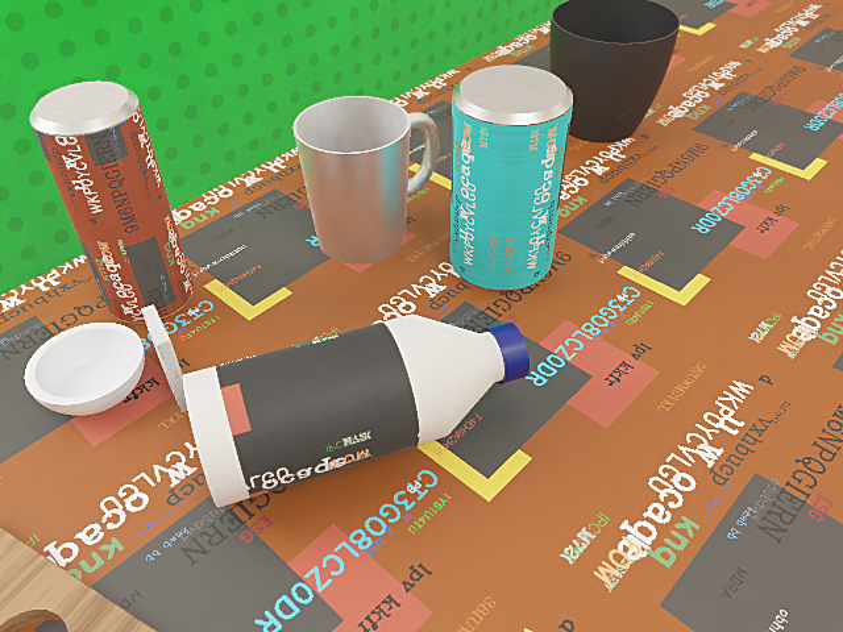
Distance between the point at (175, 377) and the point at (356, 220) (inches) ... 5.9
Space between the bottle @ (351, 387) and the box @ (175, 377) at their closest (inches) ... 0.7
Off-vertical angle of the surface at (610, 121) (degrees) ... 16
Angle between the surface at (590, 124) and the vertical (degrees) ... 17
